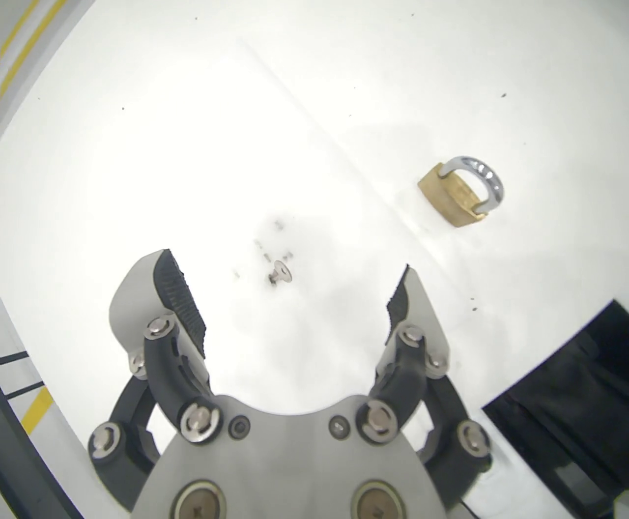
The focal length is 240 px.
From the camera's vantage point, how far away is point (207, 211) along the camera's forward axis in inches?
8.38

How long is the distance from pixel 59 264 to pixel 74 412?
0.175 metres

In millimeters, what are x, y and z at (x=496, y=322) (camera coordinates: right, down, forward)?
(149, 45, 168)

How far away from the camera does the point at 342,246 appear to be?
7.43 inches

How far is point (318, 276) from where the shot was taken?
193mm

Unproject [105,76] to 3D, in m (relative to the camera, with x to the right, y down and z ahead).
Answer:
(-0.211, -0.204, 0.235)

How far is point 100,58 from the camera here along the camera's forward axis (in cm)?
23.6

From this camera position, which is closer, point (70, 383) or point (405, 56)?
point (405, 56)

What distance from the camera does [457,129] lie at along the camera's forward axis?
0.571ft

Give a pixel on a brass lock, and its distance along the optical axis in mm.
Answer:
(453, 197), 146 mm

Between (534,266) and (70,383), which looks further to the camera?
(70,383)

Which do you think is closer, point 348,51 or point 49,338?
point 348,51

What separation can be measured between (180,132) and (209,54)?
0.261ft

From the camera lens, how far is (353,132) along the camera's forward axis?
0.188 meters

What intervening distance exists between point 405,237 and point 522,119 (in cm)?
12.7

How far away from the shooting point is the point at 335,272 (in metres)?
0.190

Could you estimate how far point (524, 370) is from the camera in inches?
6.49

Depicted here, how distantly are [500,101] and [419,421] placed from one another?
0.835 ft
